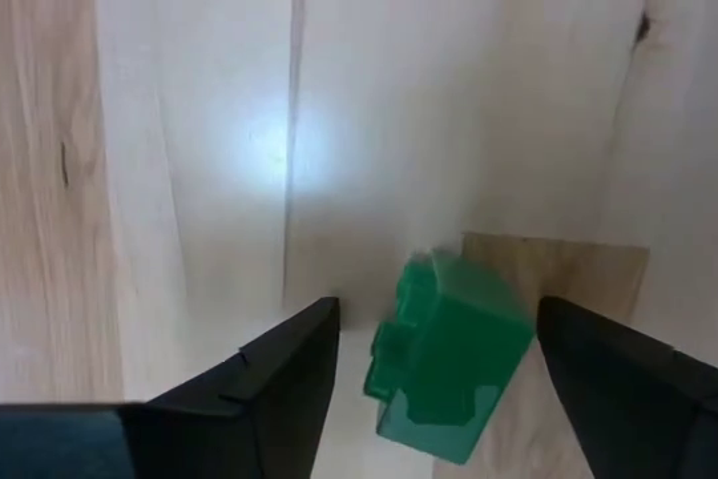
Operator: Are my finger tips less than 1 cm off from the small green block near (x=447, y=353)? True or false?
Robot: false
